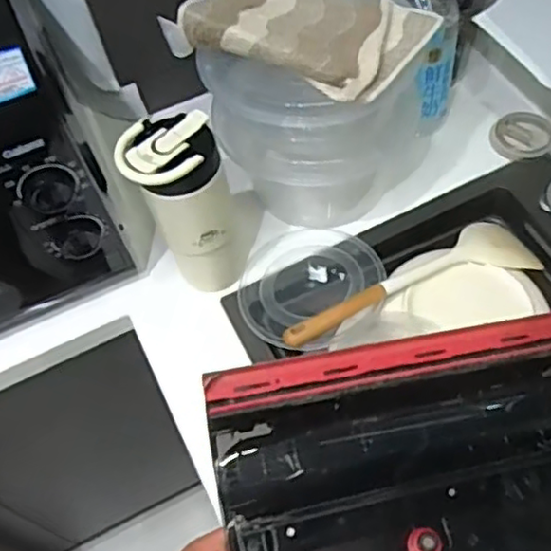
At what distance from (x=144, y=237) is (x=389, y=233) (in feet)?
0.98

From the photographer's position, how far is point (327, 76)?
61.9cm

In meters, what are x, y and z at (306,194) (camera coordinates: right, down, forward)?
(0.037, -0.093, 0.777)

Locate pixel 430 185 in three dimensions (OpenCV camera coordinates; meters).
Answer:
(0.193, -0.112, 0.824)

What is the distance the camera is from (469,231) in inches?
30.43

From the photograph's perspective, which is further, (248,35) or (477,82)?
(477,82)

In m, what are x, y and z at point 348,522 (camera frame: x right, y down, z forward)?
(0.043, 0.145, 0.386)

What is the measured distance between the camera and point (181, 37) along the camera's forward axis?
67.1cm

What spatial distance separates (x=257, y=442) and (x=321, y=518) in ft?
0.20

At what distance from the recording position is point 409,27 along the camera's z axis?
2.154ft

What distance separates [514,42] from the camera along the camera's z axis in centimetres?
74.1

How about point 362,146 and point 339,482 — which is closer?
point 339,482

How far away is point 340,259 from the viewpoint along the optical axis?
0.77 meters

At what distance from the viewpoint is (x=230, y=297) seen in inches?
30.15

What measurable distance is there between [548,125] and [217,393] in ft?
2.09

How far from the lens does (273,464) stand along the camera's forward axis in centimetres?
40.7

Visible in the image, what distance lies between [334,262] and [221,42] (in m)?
0.27

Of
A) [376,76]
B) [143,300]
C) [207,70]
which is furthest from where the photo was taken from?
[143,300]

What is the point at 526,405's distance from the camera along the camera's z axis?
1.404 feet

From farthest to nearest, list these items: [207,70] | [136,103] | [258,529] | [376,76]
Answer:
[136,103], [207,70], [376,76], [258,529]

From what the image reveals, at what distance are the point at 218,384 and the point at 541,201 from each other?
551 millimetres

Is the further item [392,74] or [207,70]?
[207,70]

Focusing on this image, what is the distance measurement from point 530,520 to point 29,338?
566mm
